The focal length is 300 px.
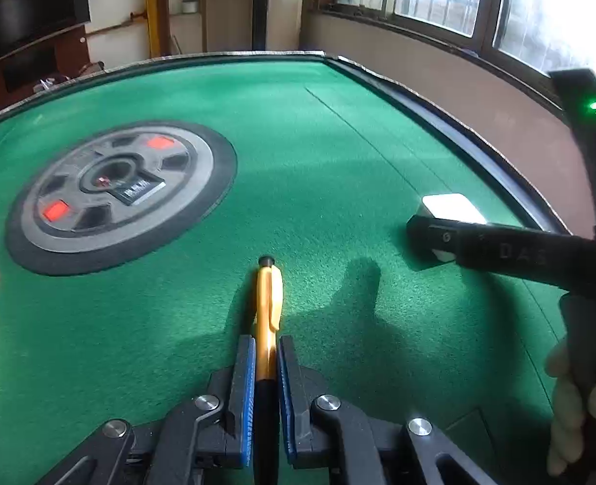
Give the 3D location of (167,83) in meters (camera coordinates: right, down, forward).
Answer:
(-0.215, -0.282, 0.430)

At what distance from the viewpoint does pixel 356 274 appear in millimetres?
186

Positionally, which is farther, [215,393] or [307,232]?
[307,232]

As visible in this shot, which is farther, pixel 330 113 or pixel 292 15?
pixel 292 15

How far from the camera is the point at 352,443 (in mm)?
56

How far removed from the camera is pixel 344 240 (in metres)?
0.205

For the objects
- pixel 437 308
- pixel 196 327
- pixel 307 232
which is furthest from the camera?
pixel 307 232

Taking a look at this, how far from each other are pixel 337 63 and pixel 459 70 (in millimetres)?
684

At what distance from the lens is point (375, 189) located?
0.830 ft

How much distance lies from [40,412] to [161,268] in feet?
0.381

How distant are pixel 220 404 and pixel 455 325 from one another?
15.6 cm

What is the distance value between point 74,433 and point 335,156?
299 millimetres

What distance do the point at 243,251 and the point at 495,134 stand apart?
3.547ft

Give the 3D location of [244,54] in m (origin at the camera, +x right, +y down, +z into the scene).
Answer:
(-0.104, -0.422, 0.563)

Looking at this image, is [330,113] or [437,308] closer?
[437,308]

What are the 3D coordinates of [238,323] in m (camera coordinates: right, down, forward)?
(-0.031, 0.043, 0.152)

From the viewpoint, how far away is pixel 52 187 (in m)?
0.214

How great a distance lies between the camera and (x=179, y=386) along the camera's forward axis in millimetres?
123

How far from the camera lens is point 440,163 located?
12.38 inches

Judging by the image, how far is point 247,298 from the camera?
164mm

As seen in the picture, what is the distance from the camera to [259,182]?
0.240 metres

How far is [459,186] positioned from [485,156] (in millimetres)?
119

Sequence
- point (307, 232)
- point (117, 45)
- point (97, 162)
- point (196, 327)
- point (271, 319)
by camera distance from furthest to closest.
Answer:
point (117, 45), point (97, 162), point (307, 232), point (196, 327), point (271, 319)
